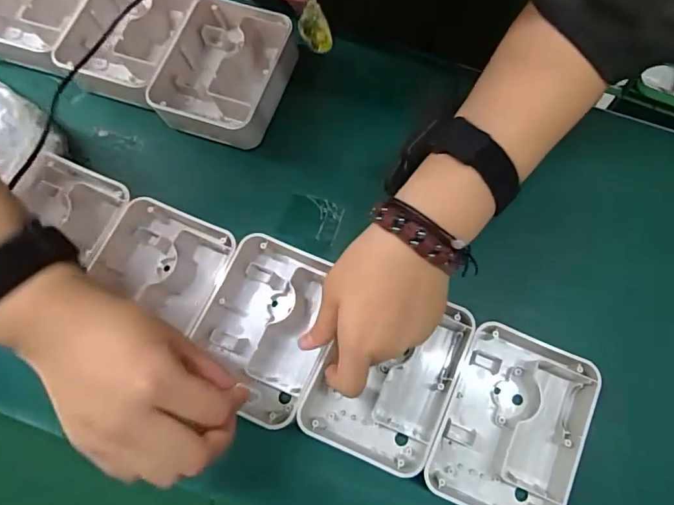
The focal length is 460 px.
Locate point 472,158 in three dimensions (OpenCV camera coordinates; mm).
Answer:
(78, -53, 250)

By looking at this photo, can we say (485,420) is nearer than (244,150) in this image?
Yes

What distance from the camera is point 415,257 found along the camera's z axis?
10.47 inches

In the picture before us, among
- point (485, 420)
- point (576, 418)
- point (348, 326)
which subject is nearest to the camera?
point (348, 326)

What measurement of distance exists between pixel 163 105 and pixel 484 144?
310 mm

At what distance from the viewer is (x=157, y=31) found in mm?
481

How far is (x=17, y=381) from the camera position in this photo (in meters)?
0.418

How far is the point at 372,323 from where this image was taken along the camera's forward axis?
0.876 feet

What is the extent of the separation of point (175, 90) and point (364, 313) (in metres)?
0.313

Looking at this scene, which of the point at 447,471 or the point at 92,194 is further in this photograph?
the point at 92,194

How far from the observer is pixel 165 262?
41.4cm

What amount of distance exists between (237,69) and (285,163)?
0.332 feet

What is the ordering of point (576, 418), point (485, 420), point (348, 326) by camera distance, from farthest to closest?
point (485, 420), point (576, 418), point (348, 326)

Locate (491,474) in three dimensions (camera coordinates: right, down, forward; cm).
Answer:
(11.7, 16.7, 33.0)

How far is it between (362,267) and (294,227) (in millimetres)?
161

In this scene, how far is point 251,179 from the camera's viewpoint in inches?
17.14

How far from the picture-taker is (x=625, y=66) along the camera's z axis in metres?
0.242

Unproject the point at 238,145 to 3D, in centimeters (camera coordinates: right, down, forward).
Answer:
(-8.9, -10.1, 44.8)

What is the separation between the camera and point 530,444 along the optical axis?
0.340 m

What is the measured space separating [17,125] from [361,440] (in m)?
0.364

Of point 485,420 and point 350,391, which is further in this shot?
point 485,420

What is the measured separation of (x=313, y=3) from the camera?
240mm

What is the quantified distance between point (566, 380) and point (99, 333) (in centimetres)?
31.9
